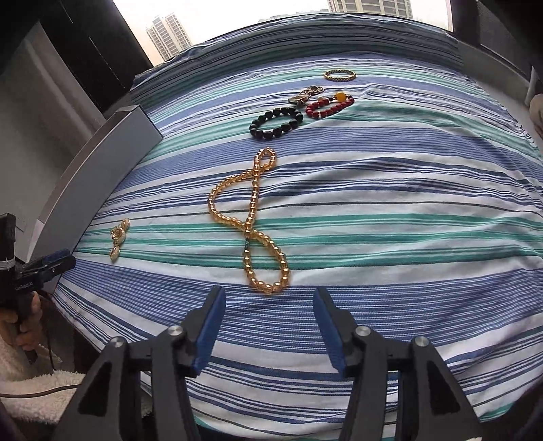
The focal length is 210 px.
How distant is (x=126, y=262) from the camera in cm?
22.7

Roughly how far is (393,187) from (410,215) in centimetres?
3.2

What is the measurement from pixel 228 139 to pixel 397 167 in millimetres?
232

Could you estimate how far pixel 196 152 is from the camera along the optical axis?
29.3cm

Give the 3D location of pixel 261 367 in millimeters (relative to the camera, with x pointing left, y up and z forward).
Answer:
(6, -98, 132)

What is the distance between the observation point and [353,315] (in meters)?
0.132

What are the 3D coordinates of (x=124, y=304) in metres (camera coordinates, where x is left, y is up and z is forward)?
(0.174, -0.085, 0.196)

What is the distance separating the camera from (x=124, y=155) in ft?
1.061

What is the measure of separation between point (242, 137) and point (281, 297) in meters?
0.225

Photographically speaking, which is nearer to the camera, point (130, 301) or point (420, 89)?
point (130, 301)

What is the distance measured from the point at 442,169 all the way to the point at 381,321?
175 millimetres

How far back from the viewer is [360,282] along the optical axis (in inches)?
5.57

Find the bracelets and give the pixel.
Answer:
(298, 113)

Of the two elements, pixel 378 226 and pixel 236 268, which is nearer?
pixel 378 226

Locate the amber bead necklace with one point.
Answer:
(250,221)

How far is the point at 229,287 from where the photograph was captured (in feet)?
0.559

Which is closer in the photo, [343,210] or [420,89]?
[343,210]

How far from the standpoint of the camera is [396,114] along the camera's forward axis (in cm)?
21.3

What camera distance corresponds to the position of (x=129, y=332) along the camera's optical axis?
0.175 m
